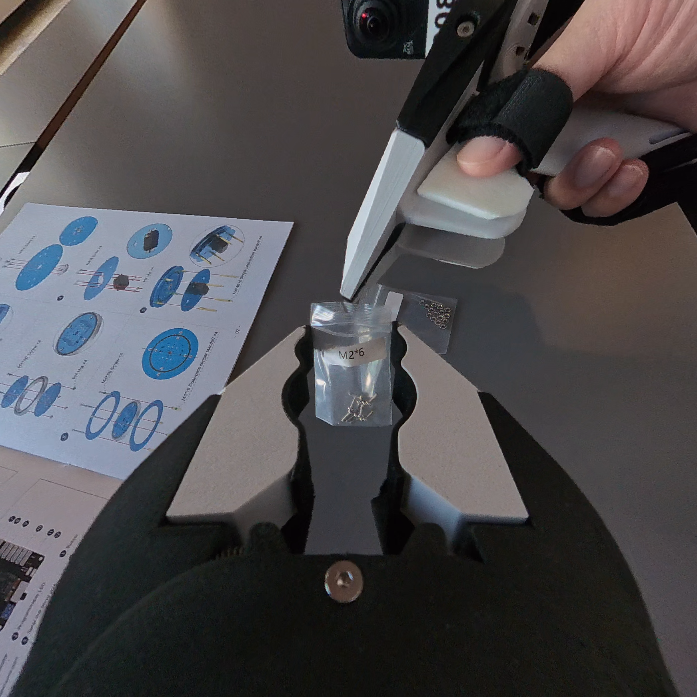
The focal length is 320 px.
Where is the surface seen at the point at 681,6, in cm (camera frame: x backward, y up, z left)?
(-10.0, 10.4, -10.2)

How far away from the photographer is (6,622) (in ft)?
0.479

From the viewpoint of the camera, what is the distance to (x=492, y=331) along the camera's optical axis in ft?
0.646

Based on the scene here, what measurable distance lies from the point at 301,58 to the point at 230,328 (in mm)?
365

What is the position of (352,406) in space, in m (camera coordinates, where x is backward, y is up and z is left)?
(-0.148, -0.027, -0.002)

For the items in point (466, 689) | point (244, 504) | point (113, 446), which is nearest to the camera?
point (466, 689)

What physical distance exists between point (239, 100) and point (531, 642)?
18.66 inches

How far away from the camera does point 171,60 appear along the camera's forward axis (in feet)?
1.437

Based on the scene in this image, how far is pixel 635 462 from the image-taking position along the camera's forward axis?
0.154 m

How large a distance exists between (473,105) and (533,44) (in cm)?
6.9

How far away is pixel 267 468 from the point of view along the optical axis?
0.072 metres

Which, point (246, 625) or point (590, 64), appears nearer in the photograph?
point (246, 625)

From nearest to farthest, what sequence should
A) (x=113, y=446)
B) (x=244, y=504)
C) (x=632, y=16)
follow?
(x=244, y=504)
(x=632, y=16)
(x=113, y=446)

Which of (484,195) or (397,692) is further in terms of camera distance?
(484,195)

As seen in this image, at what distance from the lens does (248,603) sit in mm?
47

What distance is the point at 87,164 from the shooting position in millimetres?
350

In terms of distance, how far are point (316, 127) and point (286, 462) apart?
0.348m

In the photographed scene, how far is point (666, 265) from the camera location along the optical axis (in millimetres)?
200

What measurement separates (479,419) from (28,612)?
0.714ft

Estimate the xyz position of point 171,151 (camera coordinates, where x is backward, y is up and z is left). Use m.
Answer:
(-0.339, 0.199, 0.180)

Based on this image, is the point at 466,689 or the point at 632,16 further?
the point at 632,16

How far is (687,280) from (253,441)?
10.38 inches

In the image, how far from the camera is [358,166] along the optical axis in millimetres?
287
